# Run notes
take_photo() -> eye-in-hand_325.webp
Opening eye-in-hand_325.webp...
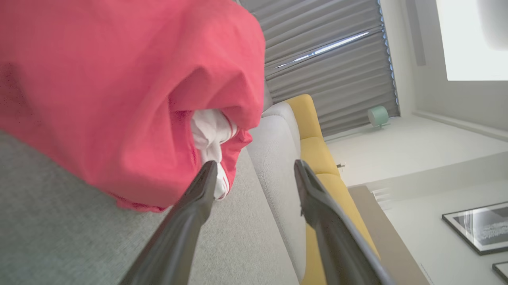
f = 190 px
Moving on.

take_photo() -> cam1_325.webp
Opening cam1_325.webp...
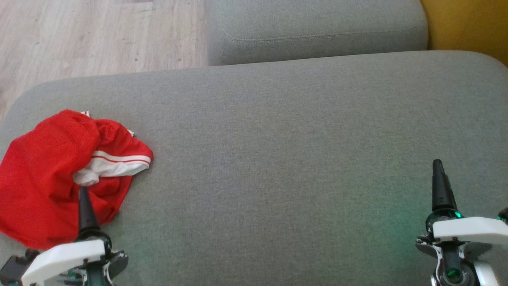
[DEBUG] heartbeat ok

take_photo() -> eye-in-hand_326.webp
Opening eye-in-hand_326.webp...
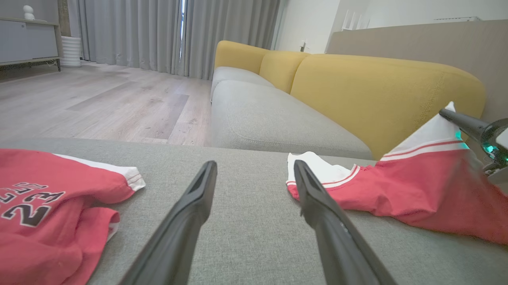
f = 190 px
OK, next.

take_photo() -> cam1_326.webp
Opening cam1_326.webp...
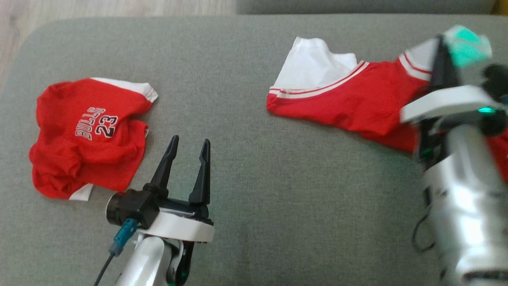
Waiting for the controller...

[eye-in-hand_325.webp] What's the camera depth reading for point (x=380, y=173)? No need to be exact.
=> 6 ft
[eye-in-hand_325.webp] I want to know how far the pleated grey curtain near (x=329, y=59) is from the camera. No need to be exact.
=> 11 ft
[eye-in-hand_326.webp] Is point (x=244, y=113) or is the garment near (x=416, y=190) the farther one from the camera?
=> Point (x=244, y=113)
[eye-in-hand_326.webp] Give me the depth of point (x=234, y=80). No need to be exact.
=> 5 ft
